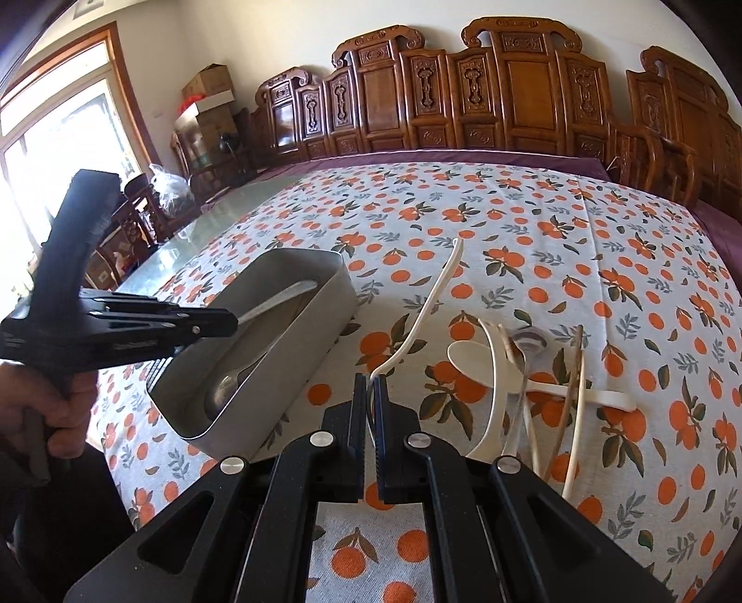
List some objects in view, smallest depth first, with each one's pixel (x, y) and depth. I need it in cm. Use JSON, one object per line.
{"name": "wooden chopstick", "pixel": [581, 403], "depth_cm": 14.4}
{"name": "wooden chopstick", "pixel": [573, 384], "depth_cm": 16.6}
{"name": "wooden chopstick", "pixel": [523, 407], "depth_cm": 16.7}
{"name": "metal spoon", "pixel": [531, 341], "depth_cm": 20.4}
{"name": "metal spoon", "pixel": [217, 395], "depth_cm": 23.8}
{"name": "carved wooden chair", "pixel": [164, 227], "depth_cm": 127.4}
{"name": "cardboard box", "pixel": [199, 129], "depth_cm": 137.5}
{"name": "clear plastic bag", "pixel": [176, 197], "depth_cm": 147.9}
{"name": "carved wooden chair", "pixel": [206, 183], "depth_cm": 150.3}

